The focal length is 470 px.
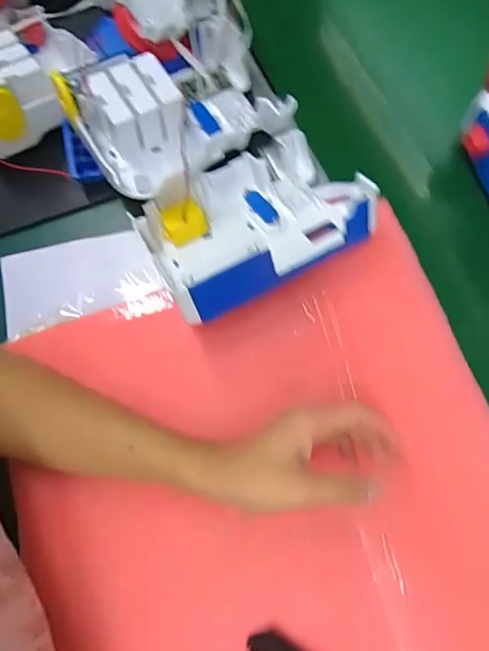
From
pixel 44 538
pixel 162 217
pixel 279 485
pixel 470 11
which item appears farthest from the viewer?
pixel 470 11

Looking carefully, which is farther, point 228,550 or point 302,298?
point 302,298

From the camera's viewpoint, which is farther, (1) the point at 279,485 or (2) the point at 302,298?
(2) the point at 302,298

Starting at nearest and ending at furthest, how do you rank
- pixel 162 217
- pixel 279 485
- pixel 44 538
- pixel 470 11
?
1. pixel 279 485
2. pixel 44 538
3. pixel 162 217
4. pixel 470 11

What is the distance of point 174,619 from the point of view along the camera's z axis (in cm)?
33.9

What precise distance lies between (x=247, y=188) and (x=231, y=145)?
0.042m

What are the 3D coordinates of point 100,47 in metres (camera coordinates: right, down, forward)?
(-0.145, -0.280, 0.469)

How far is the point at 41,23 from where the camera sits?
1.568 feet

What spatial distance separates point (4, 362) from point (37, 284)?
0.371 feet

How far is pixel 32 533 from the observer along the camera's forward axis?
13.72 inches

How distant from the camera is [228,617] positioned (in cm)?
34.1

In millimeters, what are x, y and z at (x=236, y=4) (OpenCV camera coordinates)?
(-8, -309, 449)

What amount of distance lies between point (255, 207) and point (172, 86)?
127 mm

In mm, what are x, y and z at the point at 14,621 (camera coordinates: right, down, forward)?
(-130, 167, 263)

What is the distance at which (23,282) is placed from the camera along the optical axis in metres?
0.437

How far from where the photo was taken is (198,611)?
34.2 centimetres

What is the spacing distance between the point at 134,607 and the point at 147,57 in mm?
447

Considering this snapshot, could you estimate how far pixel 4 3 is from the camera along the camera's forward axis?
1.537 ft

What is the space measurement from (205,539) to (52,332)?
22.2 cm

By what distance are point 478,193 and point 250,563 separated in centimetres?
42.2

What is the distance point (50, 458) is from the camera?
0.348 meters

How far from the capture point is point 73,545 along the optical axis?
0.351 m

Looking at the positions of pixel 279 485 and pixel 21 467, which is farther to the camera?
pixel 21 467
